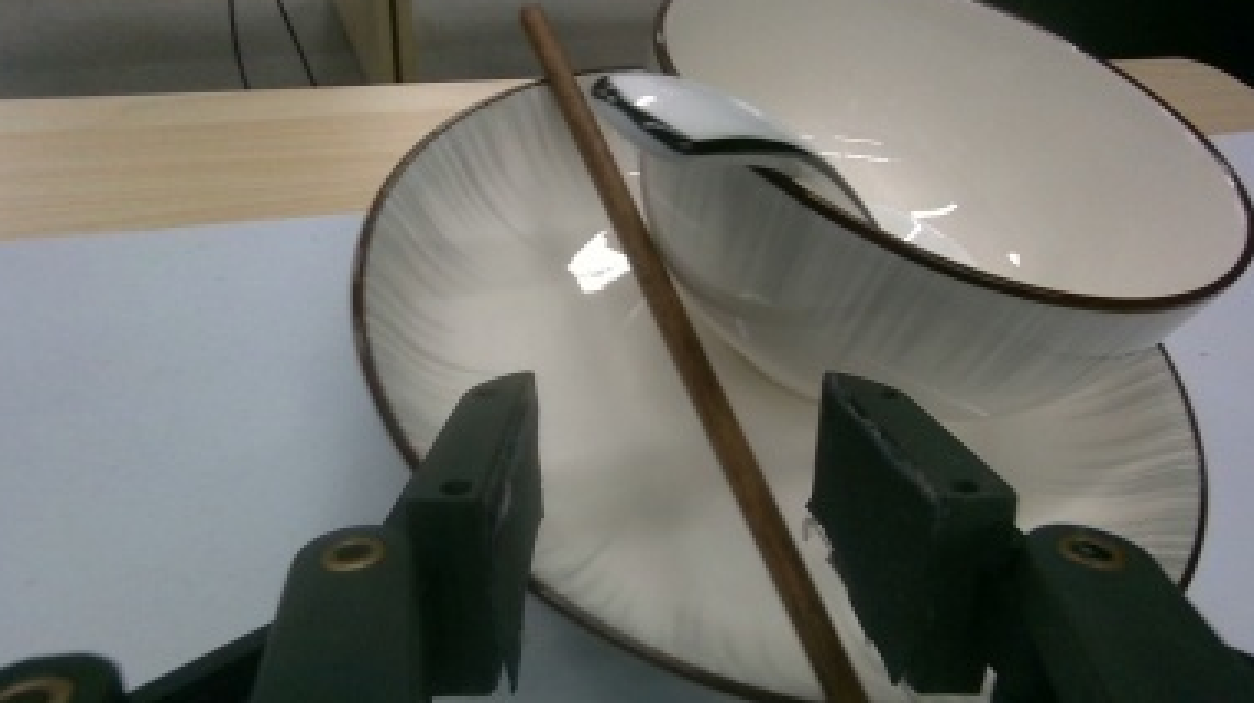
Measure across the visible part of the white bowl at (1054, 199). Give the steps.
True size: about 10.8 cm
Edges: (648, 202), (1245, 202)
Size in the image = 1245 - 648 = 597 px
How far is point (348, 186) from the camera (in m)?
0.24
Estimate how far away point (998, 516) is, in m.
0.07
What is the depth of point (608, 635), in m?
0.10
